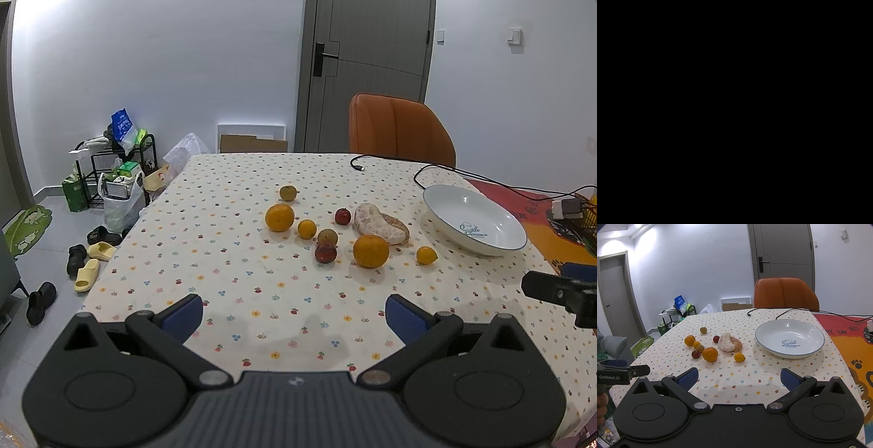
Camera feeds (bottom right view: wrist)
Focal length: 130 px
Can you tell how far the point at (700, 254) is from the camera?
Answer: 159.7cm
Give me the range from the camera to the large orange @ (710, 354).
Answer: 33.1cm
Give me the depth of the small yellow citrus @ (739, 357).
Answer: 32.2cm
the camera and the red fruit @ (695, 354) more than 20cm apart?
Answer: yes
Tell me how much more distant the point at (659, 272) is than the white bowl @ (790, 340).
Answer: 142.9cm
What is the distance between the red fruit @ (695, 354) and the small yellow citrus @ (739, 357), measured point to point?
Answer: 13.2cm
